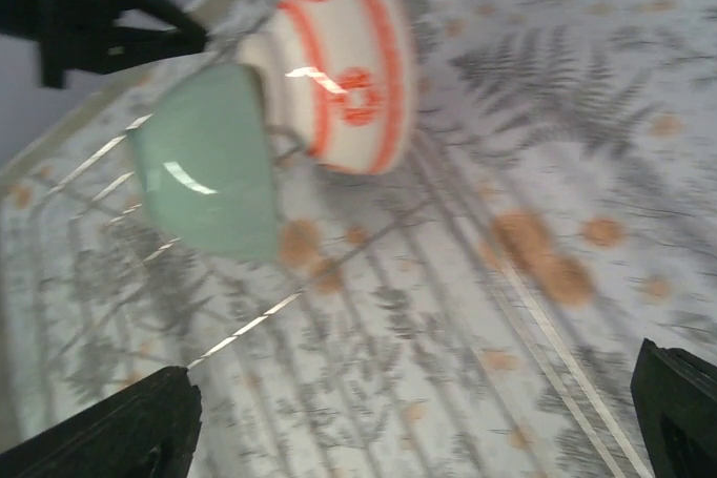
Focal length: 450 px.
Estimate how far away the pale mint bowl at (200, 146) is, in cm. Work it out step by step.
Real size ≈ 9.2 cm
Opposite edges: (189, 78), (216, 254)
Size in the image = sqrt((216 - 189)^2 + (254 - 78)^2) = 178 px
Depth = focal length * real size / size in the image = 450 * 9.2 / 178 = 23.3 cm
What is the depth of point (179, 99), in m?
0.224
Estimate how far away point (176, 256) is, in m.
0.411
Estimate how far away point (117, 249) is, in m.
0.442
